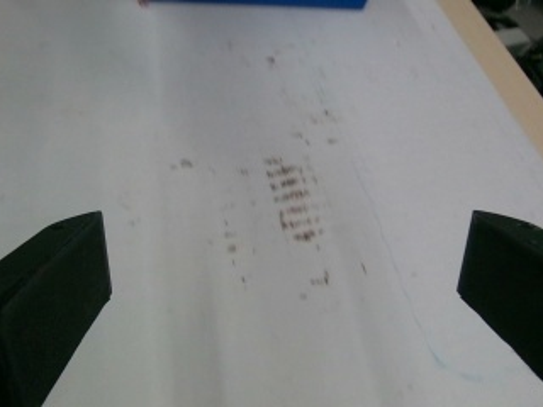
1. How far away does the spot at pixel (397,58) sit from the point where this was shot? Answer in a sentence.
In camera coordinates, the spot at pixel (397,58) has a depth of 394 mm.
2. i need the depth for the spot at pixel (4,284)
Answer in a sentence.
Along the camera's viewing axis, the spot at pixel (4,284) is 59 mm out.
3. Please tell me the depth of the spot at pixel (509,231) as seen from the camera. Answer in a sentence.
Measured from the camera, the spot at pixel (509,231) is 83 mm away.
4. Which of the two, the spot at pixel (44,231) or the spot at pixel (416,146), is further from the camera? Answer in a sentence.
In this photo, of the spot at pixel (44,231) and the spot at pixel (416,146), the more distant one is the spot at pixel (416,146).
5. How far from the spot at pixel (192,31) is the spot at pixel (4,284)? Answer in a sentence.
The direct distance between the spot at pixel (4,284) and the spot at pixel (192,31) works out to 334 mm.
